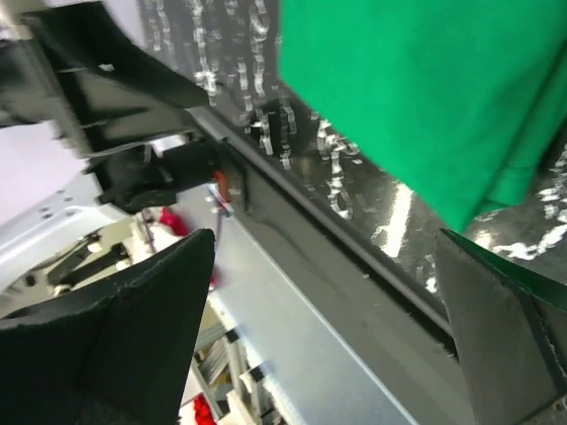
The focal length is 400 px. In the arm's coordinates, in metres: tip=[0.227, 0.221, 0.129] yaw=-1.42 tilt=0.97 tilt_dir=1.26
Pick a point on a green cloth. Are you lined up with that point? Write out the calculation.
Green cloth: pixel (448, 53)
Where the gripper would land if it went straight down: (450, 179)
Error right in the picture ≈ -0.009 m
Error up in the picture ≈ 0.057 m
Picture right, in the arm's axes = (cos(yaw), sin(yaw)) = (cos(-1.42), sin(-1.42)) = (0.150, -0.989)
Picture up, in the arm's axes = (-sin(yaw), cos(yaw)) = (0.989, 0.150)
Move = error right × picture right + error up × picture up = -0.009 × (0.150, -0.989) + 0.057 × (0.989, 0.150) = (0.055, 0.017) m
Target = tip + move = (0.227, 0.221) + (0.055, 0.017) = (0.282, 0.238) m
Length of the move = √(0.055² + 0.017²) = 0.058 m
Lined up (within 0.02 m)? 0.058 ≥ 0.02, so no
